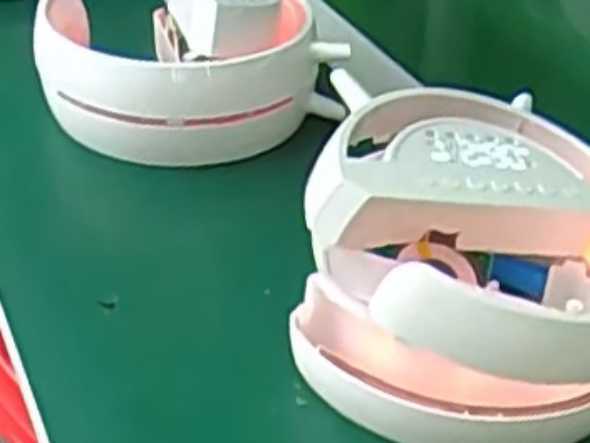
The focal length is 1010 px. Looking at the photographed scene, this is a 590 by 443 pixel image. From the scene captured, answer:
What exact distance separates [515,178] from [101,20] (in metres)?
0.465

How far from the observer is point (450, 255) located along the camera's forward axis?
42.1cm

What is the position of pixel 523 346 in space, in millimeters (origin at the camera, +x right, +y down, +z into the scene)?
(80, 44, 358)

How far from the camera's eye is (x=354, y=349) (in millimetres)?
378

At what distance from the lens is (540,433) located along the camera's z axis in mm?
383

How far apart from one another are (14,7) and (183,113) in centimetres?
23.9

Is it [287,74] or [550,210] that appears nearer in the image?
[550,210]

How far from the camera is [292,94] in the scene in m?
0.552

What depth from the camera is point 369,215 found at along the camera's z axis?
15.37 inches

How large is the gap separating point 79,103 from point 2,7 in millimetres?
211

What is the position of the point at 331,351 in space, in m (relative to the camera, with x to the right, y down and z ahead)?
(0.014, 0.049, 0.386)

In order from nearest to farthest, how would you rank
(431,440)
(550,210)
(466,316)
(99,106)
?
(466,316) < (431,440) < (550,210) < (99,106)

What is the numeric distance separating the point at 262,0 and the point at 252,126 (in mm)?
72

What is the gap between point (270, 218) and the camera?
49.3 centimetres

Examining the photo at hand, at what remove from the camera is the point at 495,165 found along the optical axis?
43.2 cm

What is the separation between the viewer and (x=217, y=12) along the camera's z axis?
53.0cm

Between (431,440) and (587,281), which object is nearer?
(431,440)

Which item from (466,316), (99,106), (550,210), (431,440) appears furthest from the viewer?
(99,106)

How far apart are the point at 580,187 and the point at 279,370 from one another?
0.150 meters

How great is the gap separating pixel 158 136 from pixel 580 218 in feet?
0.744

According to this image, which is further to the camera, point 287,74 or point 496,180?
point 287,74

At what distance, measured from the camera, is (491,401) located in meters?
0.369

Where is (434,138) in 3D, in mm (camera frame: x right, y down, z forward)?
(58, -34, 422)
